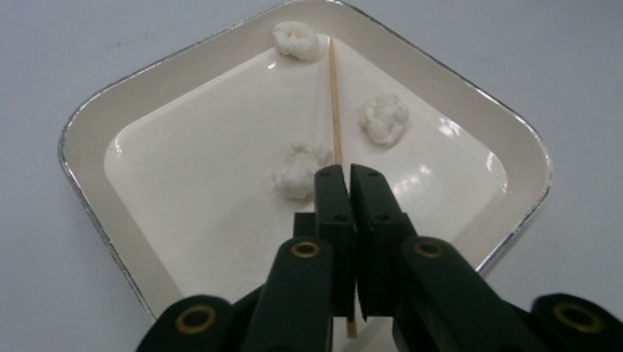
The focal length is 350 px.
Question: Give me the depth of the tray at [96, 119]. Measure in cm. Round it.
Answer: 14

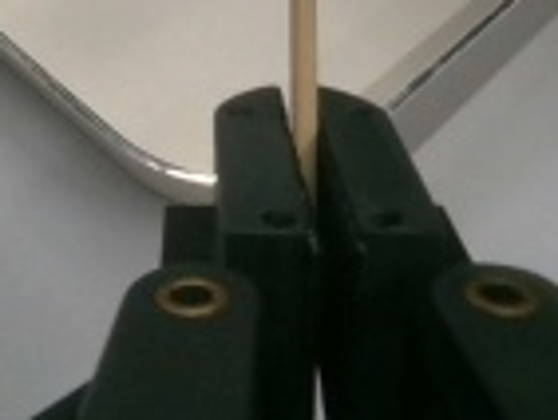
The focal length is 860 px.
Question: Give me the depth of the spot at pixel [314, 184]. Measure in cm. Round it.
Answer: 9

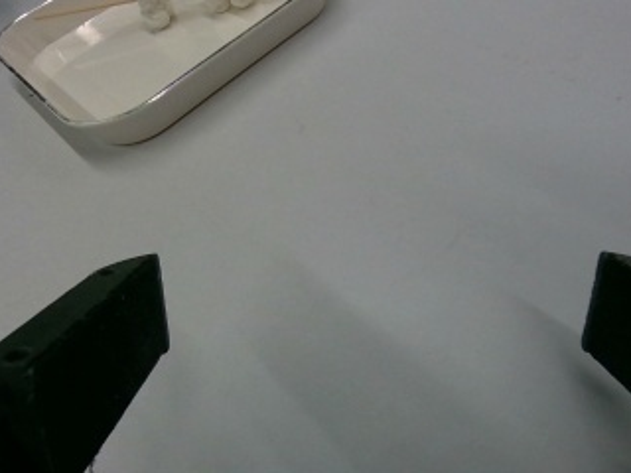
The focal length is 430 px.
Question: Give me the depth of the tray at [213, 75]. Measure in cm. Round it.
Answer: 19

